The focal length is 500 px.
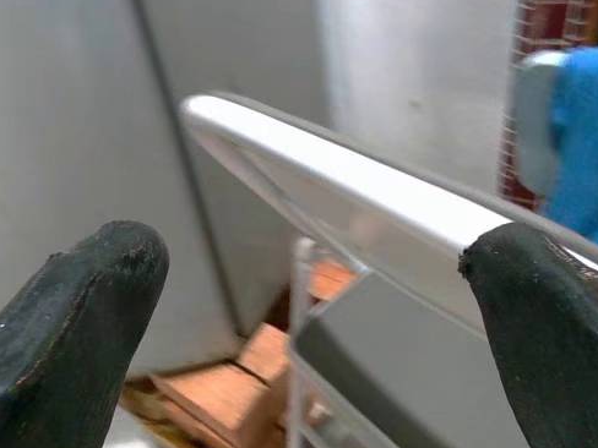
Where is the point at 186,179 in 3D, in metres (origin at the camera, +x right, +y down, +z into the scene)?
(-0.140, -0.056, 0.615)

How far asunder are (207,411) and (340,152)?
64.0 centimetres

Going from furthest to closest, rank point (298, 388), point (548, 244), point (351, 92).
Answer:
point (351, 92) → point (298, 388) → point (548, 244)

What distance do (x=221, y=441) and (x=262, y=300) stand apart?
0.765ft

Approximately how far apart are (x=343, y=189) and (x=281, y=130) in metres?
0.059

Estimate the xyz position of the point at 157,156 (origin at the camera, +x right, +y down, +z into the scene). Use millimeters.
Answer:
(-170, -82, 588)

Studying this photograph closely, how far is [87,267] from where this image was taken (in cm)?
7.2

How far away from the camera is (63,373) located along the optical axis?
6.3 centimetres

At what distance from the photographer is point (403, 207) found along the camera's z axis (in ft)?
0.680

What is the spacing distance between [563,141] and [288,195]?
1.069 ft

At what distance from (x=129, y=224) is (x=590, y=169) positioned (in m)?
0.567

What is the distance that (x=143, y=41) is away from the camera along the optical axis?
509mm

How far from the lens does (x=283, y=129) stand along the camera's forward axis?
0.880ft

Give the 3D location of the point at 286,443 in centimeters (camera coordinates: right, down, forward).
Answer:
(-2.3, 37.9, 86.3)

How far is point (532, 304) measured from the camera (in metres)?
0.082

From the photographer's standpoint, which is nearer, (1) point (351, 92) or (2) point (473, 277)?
(2) point (473, 277)

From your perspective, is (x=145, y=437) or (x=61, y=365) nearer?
(x=61, y=365)

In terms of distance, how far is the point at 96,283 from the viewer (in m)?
0.070

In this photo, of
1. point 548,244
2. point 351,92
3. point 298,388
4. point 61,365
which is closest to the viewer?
point 61,365

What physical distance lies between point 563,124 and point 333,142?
40.8 cm

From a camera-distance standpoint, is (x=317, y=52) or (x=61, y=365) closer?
(x=61, y=365)

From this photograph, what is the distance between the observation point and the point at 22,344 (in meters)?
0.059

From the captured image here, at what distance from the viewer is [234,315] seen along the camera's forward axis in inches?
30.95
